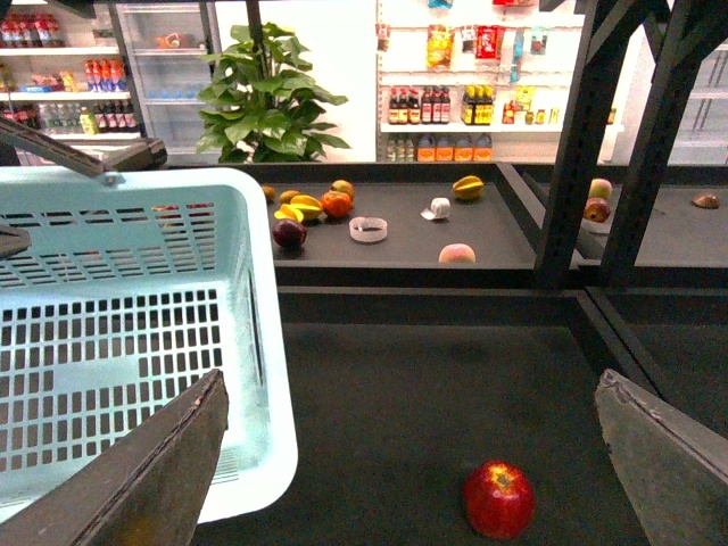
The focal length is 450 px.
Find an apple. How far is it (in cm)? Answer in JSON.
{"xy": [498, 498], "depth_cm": 48.3}
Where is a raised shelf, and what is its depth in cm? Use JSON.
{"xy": [398, 245], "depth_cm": 114.4}
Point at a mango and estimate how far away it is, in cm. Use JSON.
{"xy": [305, 207], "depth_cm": 126.1}
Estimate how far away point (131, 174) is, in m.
0.378
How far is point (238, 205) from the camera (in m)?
0.406
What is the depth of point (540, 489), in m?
0.555
